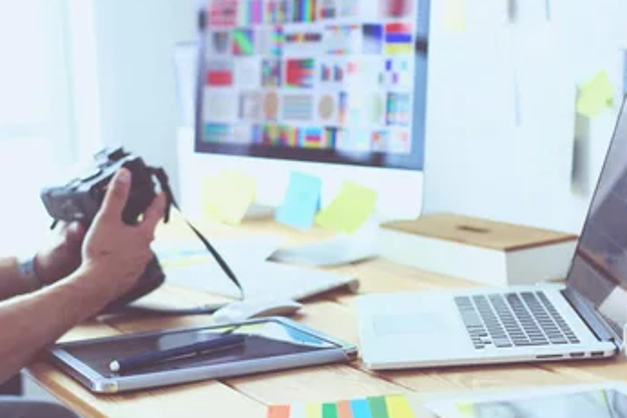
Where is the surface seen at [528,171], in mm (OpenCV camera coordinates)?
(352, -63, 1999)

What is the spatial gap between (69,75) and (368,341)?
1585 millimetres

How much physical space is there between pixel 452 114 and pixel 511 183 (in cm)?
20

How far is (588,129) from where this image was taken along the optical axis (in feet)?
6.15

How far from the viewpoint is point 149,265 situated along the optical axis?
5.29 ft

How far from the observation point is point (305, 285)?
167 cm

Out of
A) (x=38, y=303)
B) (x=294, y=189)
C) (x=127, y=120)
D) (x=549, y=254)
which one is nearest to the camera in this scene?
(x=38, y=303)

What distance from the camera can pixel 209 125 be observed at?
6.70ft

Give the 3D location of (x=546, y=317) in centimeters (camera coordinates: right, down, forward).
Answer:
(27, 13, 141)

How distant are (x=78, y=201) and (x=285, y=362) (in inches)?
17.3

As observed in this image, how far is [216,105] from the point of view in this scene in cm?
203

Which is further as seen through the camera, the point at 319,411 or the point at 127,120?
the point at 127,120

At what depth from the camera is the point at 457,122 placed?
2.16 m

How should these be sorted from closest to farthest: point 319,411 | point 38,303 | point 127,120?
point 319,411, point 38,303, point 127,120

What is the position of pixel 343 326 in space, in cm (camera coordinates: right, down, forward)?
(4, 14, 149)

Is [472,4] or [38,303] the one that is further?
[472,4]

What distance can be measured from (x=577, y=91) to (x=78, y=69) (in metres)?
1.25

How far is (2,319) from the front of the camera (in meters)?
1.32

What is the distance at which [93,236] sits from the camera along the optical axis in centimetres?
148

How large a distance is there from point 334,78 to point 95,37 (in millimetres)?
911

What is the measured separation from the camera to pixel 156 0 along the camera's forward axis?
2.64 metres

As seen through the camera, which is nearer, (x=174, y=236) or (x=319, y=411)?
(x=319, y=411)

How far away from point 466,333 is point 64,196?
23.1 inches
